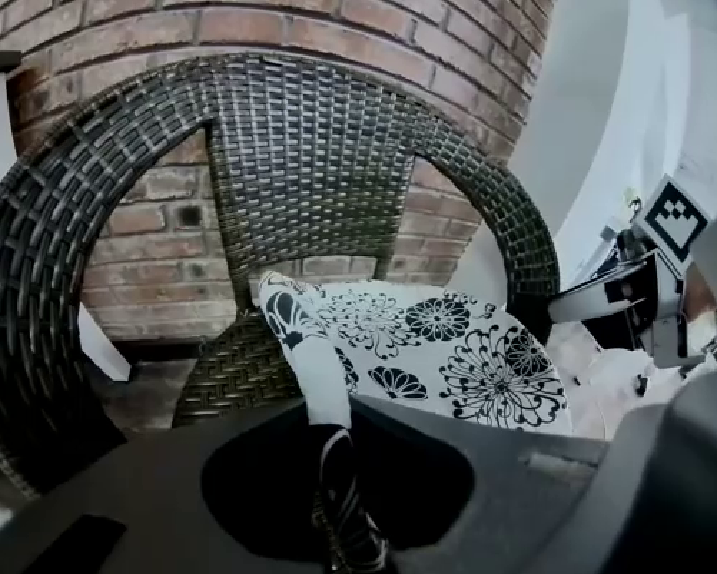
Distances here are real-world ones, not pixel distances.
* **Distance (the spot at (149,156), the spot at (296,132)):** 16.1 centimeters.
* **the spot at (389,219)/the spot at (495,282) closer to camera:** The spot at (389,219).
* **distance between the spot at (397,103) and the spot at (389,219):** 17.2 centimeters.
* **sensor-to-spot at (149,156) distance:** 11.1 centimeters.
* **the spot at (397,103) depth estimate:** 25.1 centimeters.
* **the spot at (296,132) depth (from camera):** 21.5 centimeters.
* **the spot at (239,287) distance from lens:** 24.7 centimeters.
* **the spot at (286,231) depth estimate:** 26.4 centimeters.
